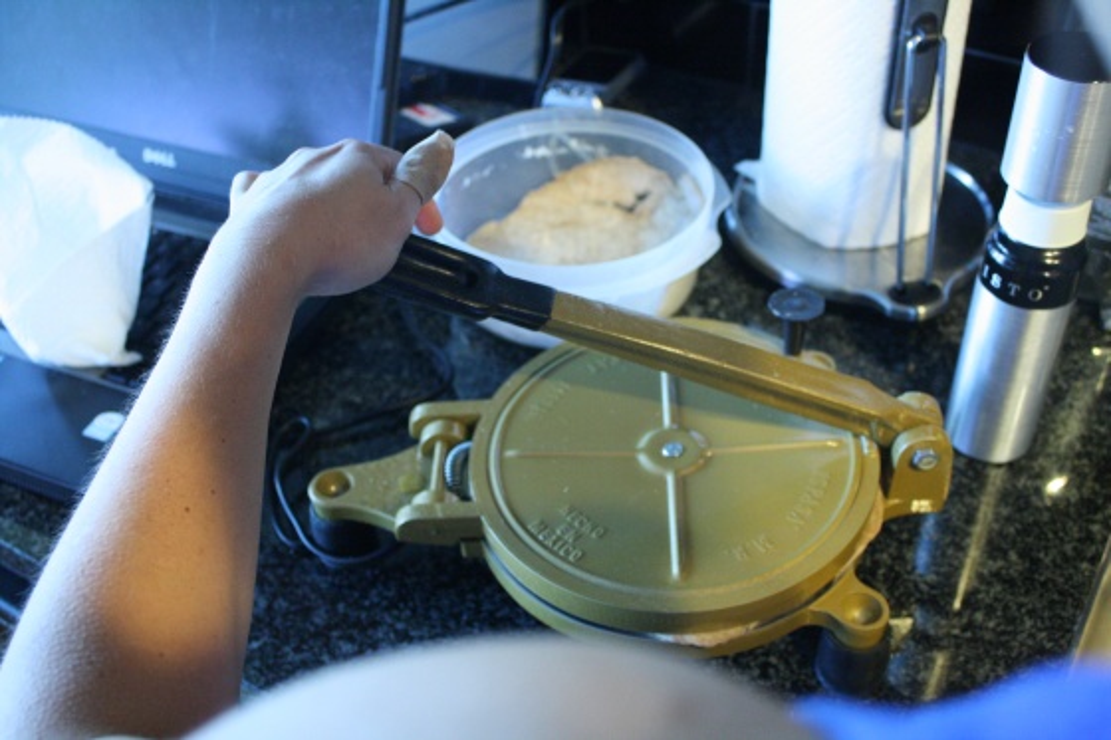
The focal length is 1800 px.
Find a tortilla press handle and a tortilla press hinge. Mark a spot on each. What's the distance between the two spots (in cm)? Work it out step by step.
Tortilla press handle: at (693, 364), depth ≈ 78.4 cm
Tortilla press hinge: at (409, 483), depth ≈ 83.4 cm
Gap in the image plane ≈ 13.9 cm
Depth gap = 83.4 - 78.4 = 5.0 cm
Distance = sqrt(gap in the image plane^2 + depth gap^2) = sqrt(13.9^2 + 5.0^2) = 14.8 cm
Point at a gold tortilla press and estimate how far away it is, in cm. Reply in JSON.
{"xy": [655, 471], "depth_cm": 80.7}
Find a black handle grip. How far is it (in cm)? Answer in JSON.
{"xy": [465, 286], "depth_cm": 78.0}
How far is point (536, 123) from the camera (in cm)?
104.3
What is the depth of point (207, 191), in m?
1.016
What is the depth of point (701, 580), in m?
0.761
